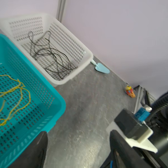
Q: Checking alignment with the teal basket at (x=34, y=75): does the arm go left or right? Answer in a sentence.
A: From the hand's current position, the teal basket at (x=34, y=75) is to the left.
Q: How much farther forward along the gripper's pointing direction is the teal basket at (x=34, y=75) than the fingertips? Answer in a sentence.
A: The approach depth from the fingertips to the teal basket at (x=34, y=75) is about 23.1 centimeters.
